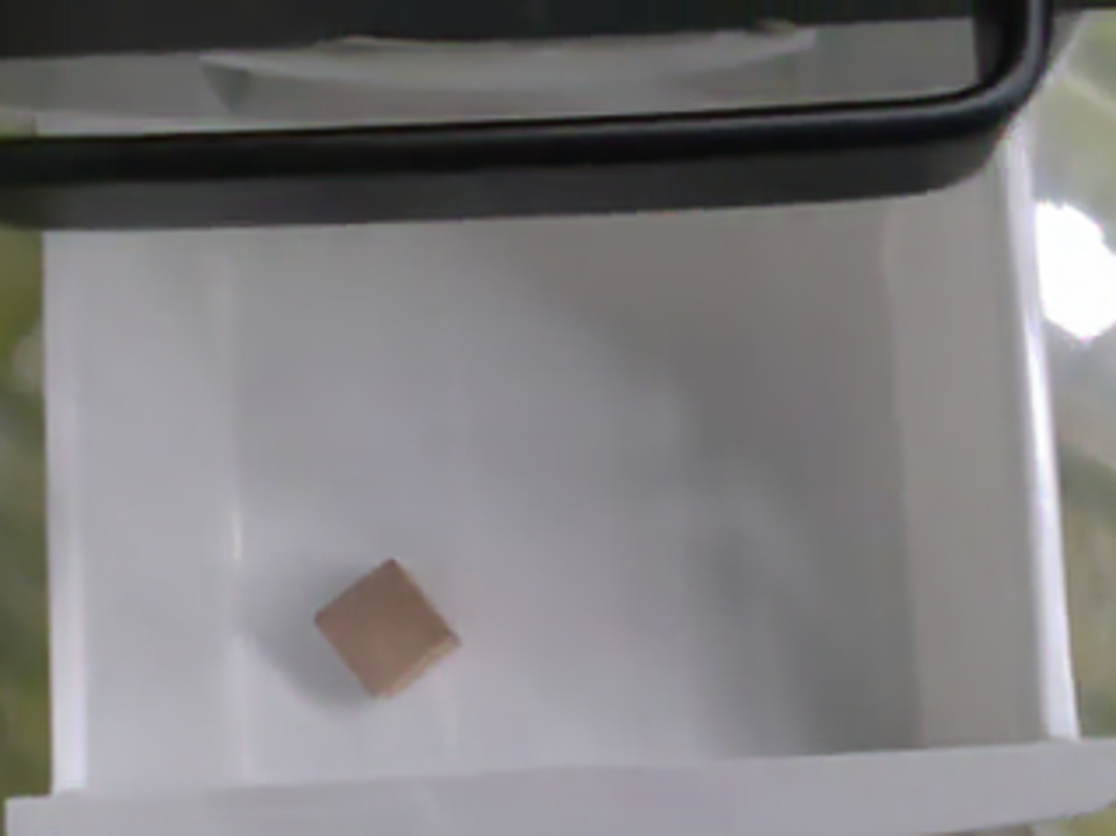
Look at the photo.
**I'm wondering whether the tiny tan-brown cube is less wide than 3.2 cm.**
Yes

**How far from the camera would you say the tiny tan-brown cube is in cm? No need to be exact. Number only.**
29

